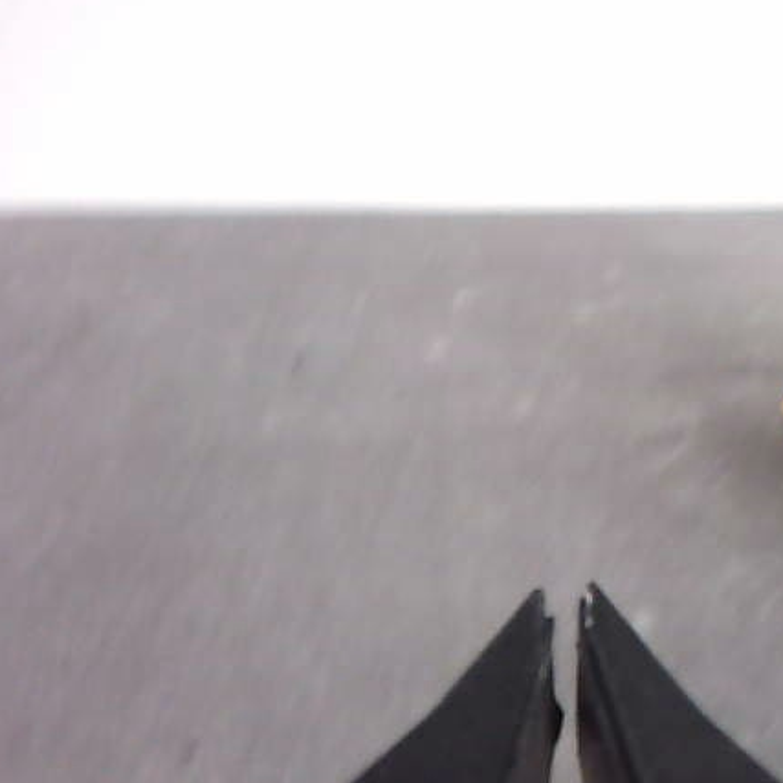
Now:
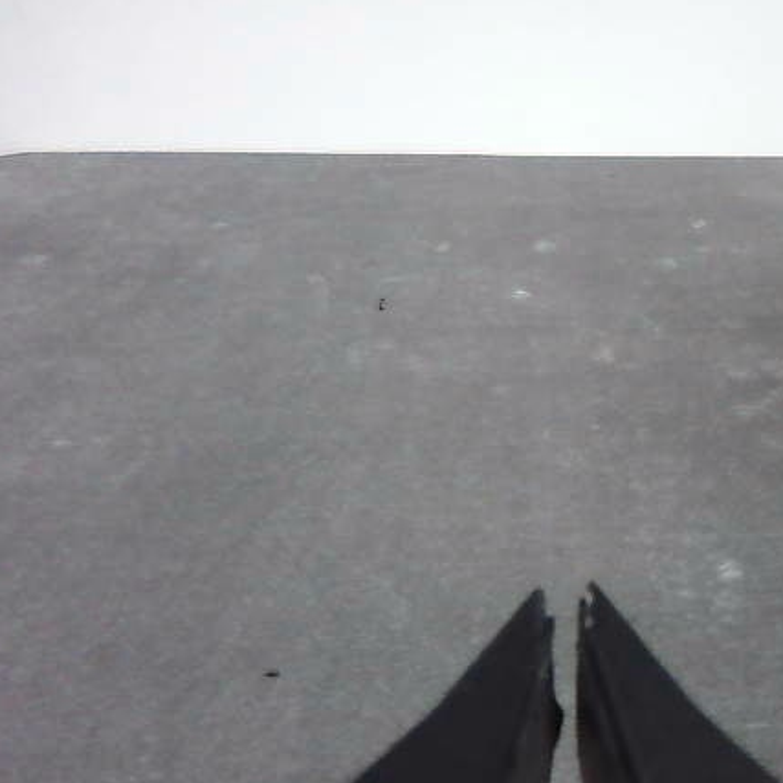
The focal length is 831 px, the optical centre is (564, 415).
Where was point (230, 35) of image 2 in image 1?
[140, 93]
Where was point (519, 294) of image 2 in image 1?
[437, 349]
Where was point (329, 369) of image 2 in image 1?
[246, 431]
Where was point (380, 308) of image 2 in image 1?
[297, 368]
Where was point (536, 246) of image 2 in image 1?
[452, 301]
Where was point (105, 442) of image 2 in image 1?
[12, 515]
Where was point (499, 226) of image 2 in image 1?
[418, 281]
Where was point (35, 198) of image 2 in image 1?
out of view
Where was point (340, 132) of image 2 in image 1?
[255, 188]
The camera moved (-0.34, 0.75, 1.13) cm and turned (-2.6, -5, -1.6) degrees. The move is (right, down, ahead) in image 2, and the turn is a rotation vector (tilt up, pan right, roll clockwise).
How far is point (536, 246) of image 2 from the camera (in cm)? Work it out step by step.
In image 1: (452, 301)
Lens distortion: small
Without the rotation = (452, 301) rotated by (2.6, 5, 1.6) degrees = (528, 261)
Parallax in y = 261 - 246 = 15 px
Pixels from centre = 261 - 415 = -154 px
Depth = (focal length · move down - pixels from centre · move ahead) / parallax = (831 · 0.75 - (-154) · 1.13) / 15 = (623.25 - (-174.02)) / 15 = 797.27 / 15 = 53.2 cm
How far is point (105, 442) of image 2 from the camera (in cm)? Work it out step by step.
In image 1: (12, 515)
Lens distortion: small
Without the rotation = (12, 515) rotated by (2.6, 5, 1.6) degrees = (111, 459)
Parallax in y = 459 - 442 = 17 px
Pixels from centre = 459 - 415 = 44 px
Depth = (focal length · move down - pixels from centre · move ahead) / parallax = (831 · 0.75 - 44 · 1.13) / 17 = (623.25 - 49.72) / 17 = 573.53 / 17 = 33.7 cm
